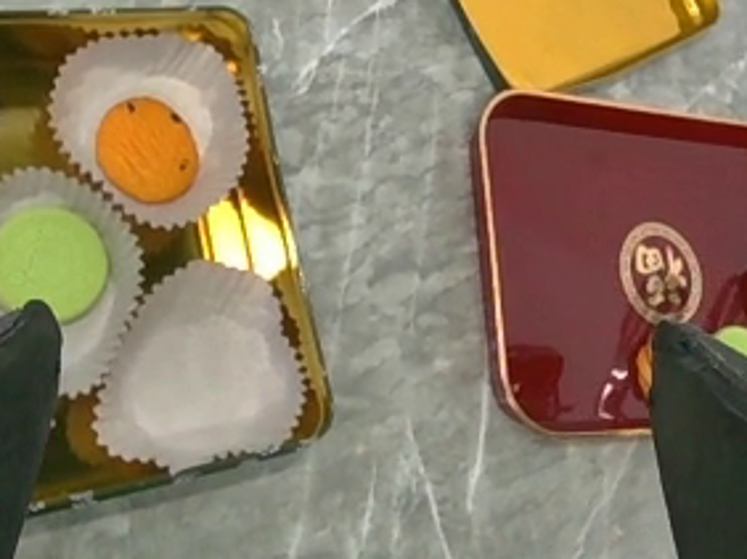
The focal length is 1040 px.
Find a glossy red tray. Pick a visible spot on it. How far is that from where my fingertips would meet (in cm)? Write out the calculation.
Where the fingertips would meet: pixel (349, 339), depth ≈ 14.9 cm
Glossy red tray: pixel (626, 221), depth ≈ 53.9 cm
Forward = object depth - fingertip depth = 53.9 - 14.9 = 39.0 cm
Right of the fingertips ≈ 12.8 cm
Down from the fingertips ≈ -1.5 cm
Distance = √(forward² + right² + down²) = √(39.0² + 12.8² + (-1.5)²) = 41.1 cm
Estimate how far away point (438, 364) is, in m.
0.467
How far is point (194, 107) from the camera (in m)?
0.426
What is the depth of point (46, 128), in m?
0.392
